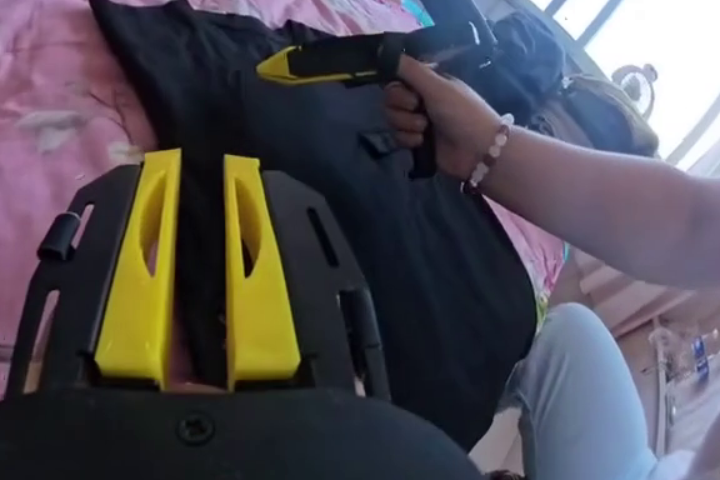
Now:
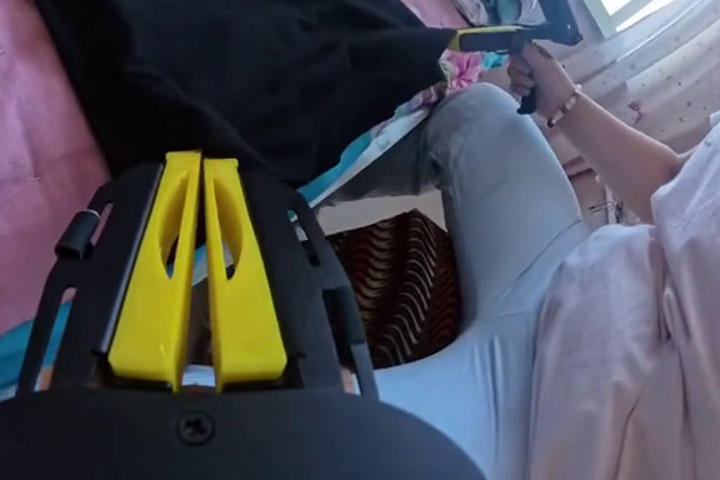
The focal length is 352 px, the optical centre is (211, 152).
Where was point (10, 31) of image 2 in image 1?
hidden
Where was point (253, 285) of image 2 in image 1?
moved
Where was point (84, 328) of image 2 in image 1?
on the gripper
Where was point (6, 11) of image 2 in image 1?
hidden
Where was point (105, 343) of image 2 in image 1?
on the gripper
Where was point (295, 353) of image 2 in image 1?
on the gripper
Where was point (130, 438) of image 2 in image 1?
on the gripper
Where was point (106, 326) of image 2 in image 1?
on the gripper
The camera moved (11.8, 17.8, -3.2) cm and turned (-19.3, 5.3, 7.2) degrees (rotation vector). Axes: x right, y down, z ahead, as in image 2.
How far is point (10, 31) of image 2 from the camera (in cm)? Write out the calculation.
Same point in image 1: hidden, so can't triangulate
Estimated depth: about 21.6 cm
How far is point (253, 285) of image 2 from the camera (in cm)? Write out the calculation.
Same point in image 1: it moved, so can't triangulate
Estimated depth: about 7.5 cm
